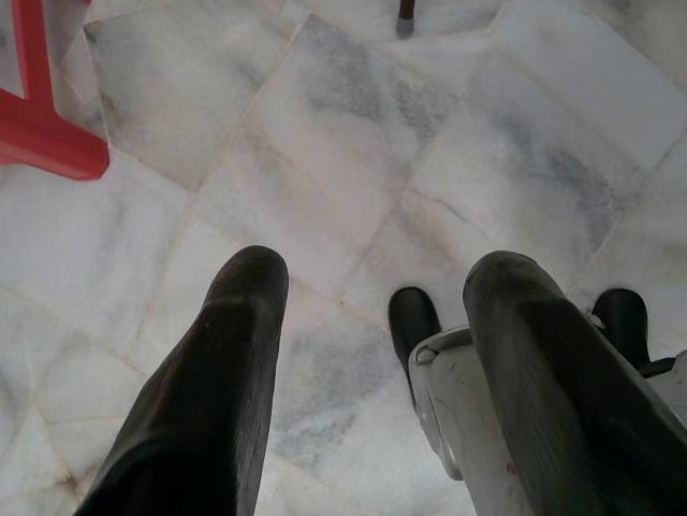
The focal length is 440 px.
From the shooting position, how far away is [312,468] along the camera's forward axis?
2.139ft

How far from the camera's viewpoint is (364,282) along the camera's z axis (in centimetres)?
64.6

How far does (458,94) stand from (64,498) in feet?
2.879

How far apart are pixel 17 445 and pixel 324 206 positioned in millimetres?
630

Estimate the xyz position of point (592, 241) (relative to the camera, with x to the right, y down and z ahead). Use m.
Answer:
(0.354, -0.028, 0.621)

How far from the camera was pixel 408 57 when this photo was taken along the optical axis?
2.113 feet

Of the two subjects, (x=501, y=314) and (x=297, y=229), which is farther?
(x=297, y=229)

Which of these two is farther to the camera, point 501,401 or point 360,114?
point 360,114

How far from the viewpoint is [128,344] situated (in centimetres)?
68.6

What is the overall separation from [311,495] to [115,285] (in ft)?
1.457

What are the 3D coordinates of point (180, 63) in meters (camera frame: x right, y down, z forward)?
(-0.259, -0.310, 0.682)

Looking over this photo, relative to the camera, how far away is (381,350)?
0.641 meters

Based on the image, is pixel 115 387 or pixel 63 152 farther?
pixel 115 387

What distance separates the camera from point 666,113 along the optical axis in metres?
0.611

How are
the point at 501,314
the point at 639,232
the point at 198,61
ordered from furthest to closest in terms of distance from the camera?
1. the point at 198,61
2. the point at 639,232
3. the point at 501,314

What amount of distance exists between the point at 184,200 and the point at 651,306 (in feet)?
2.321

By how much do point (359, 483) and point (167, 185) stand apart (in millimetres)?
538

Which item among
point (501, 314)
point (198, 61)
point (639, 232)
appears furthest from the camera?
point (198, 61)

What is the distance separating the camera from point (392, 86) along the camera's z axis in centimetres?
64.6

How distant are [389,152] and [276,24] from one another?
0.266 metres

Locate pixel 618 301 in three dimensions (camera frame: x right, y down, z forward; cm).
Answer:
(38.9, 5.8, 61.4)

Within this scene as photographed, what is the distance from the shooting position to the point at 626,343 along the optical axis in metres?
0.605

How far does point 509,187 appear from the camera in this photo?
0.631 m
